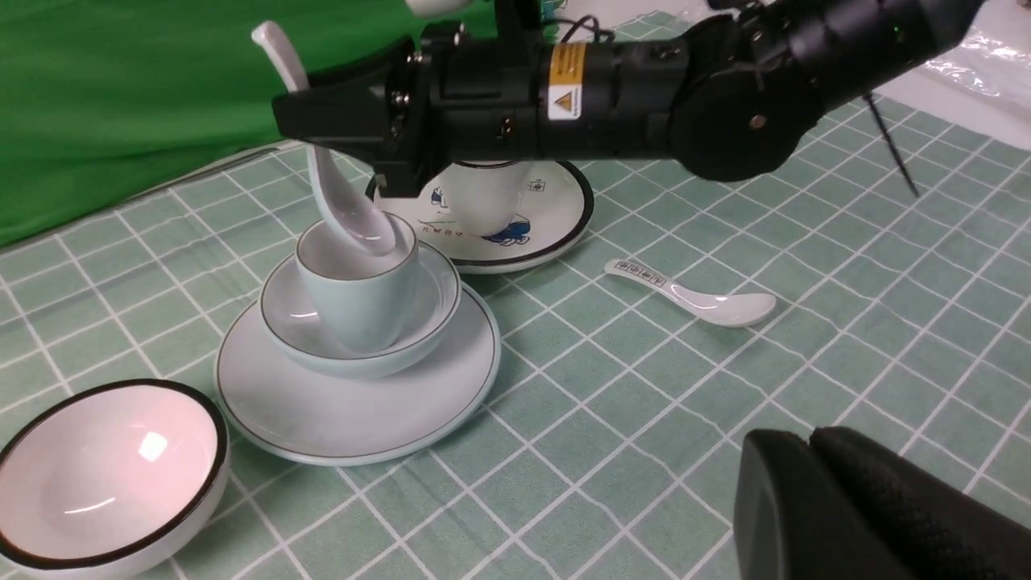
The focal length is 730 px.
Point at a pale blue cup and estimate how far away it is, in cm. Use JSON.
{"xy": [359, 284], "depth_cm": 41.9}
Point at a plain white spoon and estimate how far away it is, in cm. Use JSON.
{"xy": [739, 311], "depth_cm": 51.7}
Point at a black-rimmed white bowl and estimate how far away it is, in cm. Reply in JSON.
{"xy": [116, 461], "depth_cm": 39.4}
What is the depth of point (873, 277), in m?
0.575
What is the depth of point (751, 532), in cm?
11.0
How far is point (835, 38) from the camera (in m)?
0.301
